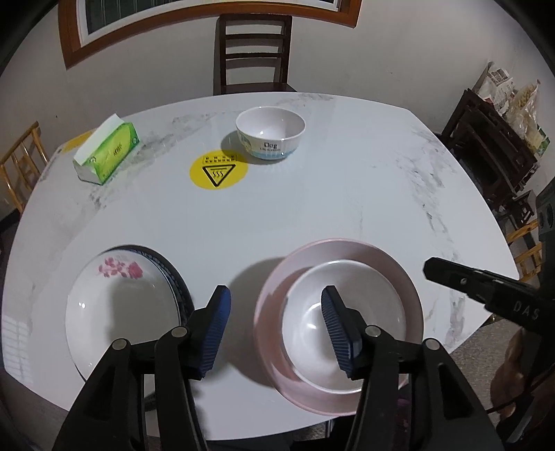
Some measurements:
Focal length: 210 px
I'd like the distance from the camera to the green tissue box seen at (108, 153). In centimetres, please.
28.7 cm

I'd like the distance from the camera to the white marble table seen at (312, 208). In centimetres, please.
30.7 cm

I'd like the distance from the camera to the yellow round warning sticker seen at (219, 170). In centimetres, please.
33.3 cm

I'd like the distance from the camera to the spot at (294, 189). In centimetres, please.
32.3 cm

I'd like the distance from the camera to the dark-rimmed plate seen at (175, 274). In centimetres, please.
20.6 cm

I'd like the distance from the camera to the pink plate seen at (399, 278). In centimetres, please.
17.4 cm

